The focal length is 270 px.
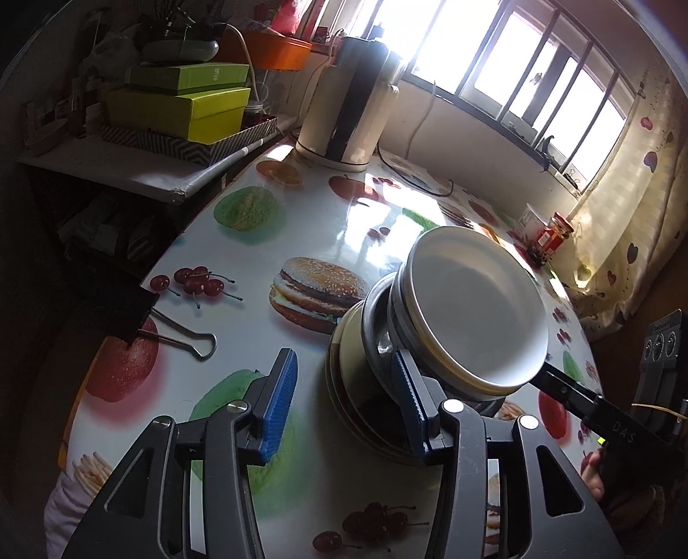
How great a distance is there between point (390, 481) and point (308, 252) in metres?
0.223

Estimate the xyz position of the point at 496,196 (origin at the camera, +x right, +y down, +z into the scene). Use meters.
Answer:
(0.461, -0.277, 0.661)

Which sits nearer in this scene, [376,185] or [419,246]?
[419,246]

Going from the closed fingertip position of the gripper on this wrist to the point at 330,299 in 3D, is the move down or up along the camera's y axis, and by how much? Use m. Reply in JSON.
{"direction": "up", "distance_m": 0.025}

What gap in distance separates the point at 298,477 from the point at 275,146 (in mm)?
480

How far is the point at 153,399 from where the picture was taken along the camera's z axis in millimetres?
134

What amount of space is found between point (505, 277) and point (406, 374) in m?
0.126

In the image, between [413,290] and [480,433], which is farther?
[413,290]

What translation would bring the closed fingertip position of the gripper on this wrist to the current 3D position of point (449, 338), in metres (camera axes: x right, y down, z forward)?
(0.070, -0.003, 0.030)

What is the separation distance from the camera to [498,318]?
164mm

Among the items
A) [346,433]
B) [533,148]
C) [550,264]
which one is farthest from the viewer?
[550,264]

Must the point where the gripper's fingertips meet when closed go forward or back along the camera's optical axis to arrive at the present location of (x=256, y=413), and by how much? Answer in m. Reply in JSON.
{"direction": "back", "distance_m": 0.054}

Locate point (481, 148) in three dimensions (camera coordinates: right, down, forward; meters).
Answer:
(0.383, -0.386, 0.580)

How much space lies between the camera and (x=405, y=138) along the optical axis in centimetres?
61.2

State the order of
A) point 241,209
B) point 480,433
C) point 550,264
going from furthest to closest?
point 550,264
point 241,209
point 480,433

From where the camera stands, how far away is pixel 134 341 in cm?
15.2

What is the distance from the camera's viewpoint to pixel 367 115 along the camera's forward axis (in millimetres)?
354

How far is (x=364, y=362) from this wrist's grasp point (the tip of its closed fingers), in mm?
50

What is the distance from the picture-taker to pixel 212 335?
0.593ft

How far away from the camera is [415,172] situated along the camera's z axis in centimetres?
56.9

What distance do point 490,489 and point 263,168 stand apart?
1.559 feet

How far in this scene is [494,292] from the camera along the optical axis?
0.172 m

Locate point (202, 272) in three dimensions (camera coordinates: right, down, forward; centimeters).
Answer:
(-12.3, -1.4, 21.1)

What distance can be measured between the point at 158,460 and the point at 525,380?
16.3cm

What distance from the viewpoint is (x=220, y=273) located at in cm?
21.8

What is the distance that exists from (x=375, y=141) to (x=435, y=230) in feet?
1.153

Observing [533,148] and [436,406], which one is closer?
[436,406]
